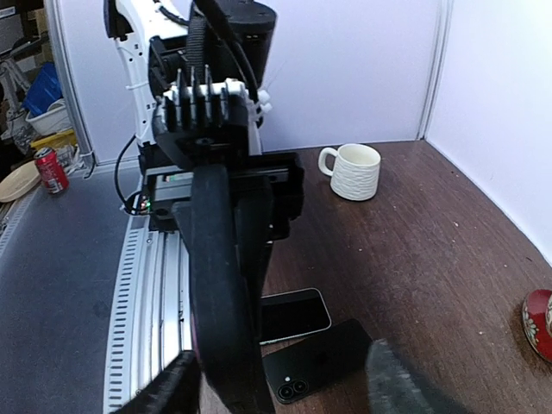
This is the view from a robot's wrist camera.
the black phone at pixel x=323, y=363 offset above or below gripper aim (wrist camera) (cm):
22.8 down
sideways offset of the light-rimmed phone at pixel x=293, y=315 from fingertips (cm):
1.6 right
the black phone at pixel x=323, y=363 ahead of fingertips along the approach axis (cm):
16.0
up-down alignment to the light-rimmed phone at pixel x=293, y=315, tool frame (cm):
20.9 down
